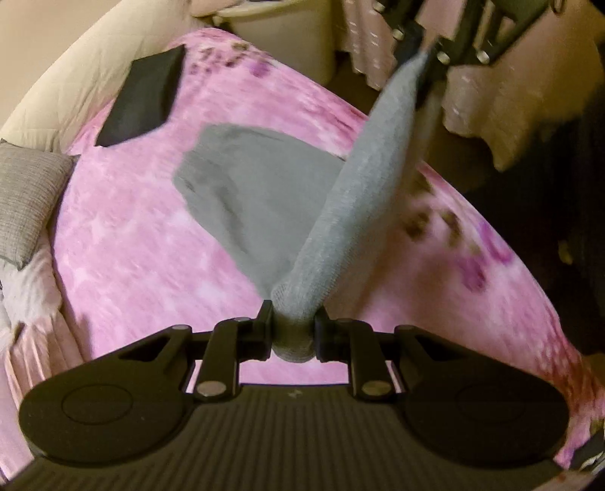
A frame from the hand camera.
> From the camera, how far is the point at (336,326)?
Close to 0.109 meters.
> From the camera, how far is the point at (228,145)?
Close to 0.473 meters.
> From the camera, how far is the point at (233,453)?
Close to 0.041 meters.
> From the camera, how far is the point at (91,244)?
Close to 0.512 meters.
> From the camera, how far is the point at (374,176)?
Close to 0.154 meters.
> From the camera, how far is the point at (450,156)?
Close to 0.892 meters.
